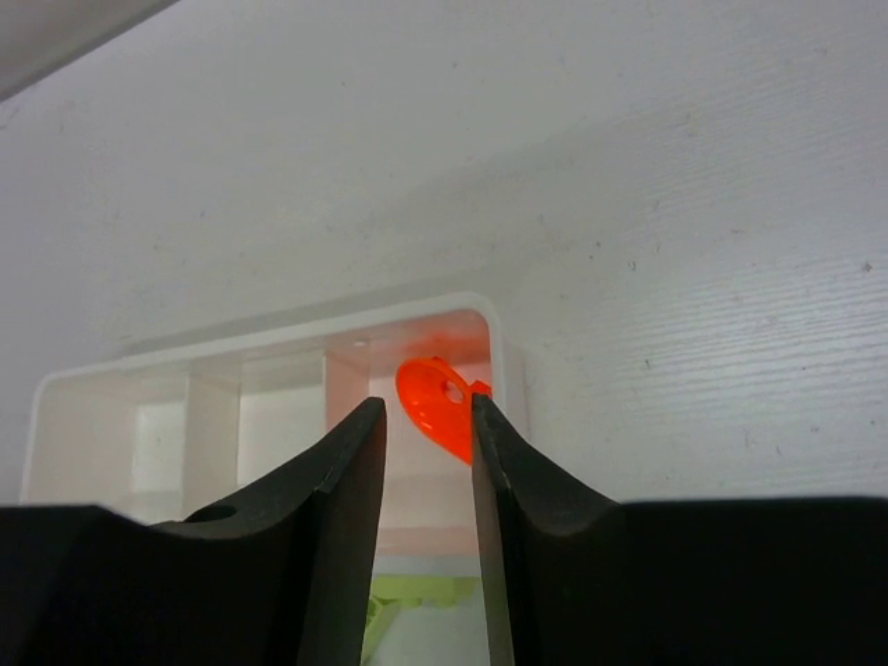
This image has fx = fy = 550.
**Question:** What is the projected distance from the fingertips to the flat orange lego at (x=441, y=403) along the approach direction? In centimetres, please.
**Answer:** 5.4 centimetres more.

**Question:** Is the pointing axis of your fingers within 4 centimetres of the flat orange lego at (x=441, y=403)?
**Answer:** no

